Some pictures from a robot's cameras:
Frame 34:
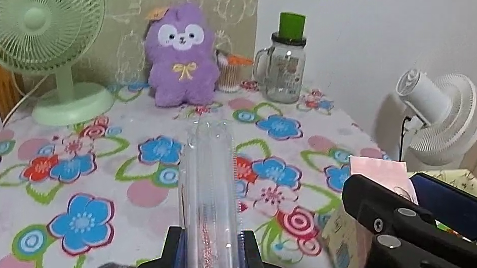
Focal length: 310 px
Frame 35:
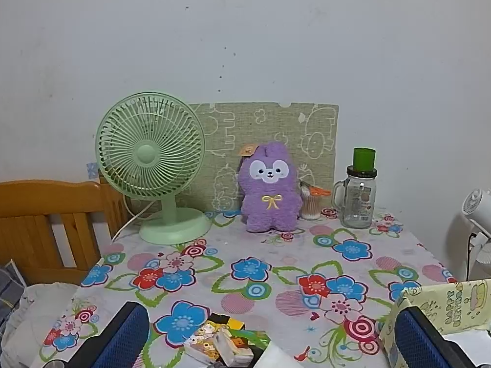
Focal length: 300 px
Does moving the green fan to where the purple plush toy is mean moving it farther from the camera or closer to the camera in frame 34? farther
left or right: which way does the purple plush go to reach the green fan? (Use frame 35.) left
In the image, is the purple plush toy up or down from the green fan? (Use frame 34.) down
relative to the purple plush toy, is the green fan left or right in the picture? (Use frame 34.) left
